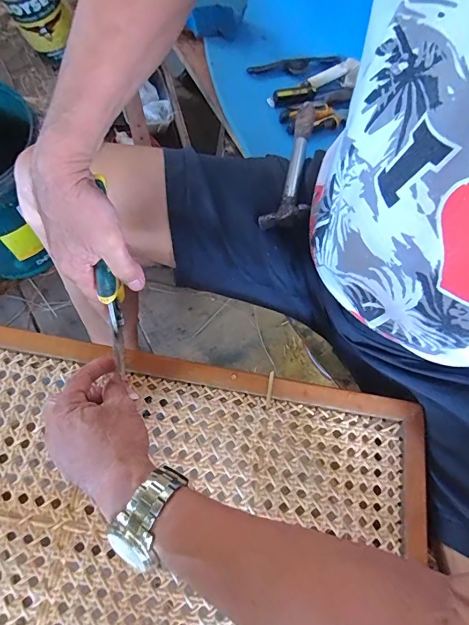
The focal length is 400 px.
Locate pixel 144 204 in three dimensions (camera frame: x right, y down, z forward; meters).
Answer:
(-0.106, -0.127, 0.473)

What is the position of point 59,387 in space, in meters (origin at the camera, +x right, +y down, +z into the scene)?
(-0.180, 0.077, 0.415)

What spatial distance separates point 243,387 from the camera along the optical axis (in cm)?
42.7

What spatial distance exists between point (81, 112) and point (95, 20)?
2.69 inches

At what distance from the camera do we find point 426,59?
22.8 centimetres

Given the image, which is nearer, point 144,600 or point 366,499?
point 144,600

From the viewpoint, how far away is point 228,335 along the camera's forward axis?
0.931 m

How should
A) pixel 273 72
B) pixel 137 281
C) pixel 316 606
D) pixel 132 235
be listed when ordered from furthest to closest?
1. pixel 273 72
2. pixel 132 235
3. pixel 137 281
4. pixel 316 606

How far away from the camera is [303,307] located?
523 millimetres

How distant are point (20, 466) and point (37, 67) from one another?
1.329 m

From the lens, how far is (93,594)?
1.147ft

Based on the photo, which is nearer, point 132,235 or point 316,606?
point 316,606

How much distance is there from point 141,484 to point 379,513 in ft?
0.802

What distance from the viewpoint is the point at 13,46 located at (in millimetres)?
1291

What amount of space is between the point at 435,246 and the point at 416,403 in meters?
0.232

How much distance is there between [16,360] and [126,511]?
0.230 meters

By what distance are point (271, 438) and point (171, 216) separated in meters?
0.271

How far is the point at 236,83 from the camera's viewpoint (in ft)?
2.507

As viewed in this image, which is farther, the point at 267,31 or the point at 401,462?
the point at 267,31

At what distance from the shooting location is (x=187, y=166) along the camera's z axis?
0.482m

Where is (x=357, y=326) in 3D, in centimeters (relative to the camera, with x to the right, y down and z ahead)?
(13.5, 1.5, 44.1)

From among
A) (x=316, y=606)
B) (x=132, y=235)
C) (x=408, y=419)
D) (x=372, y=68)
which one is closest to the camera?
(x=316, y=606)

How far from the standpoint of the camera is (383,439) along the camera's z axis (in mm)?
418
